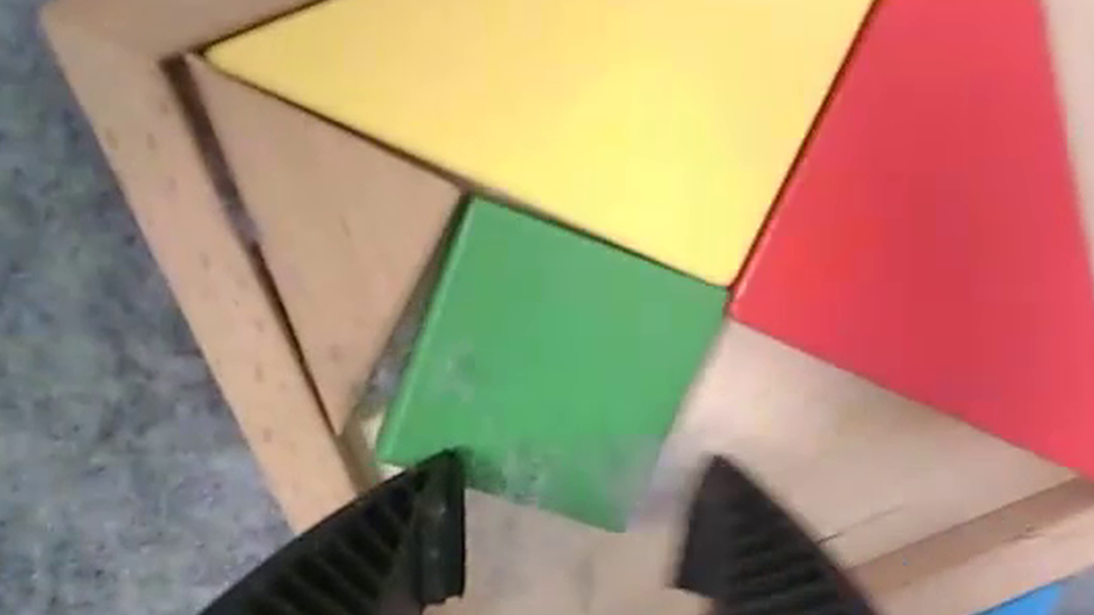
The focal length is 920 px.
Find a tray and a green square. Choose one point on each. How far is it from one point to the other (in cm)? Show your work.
Tray: pixel (229, 295), depth ≈ 11.2 cm
Green square: pixel (560, 356), depth ≈ 12.1 cm
Difference in the image plane ≈ 4.1 cm
Depth difference = 12.1 - 11.2 = 0.9 cm
Distance = √(difference in the image plane² + depth difference²) = √(4.1² + 0.9²) = 4.2 cm
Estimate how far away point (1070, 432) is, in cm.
13.2
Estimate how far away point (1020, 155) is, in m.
0.12
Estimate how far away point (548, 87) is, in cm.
11.0
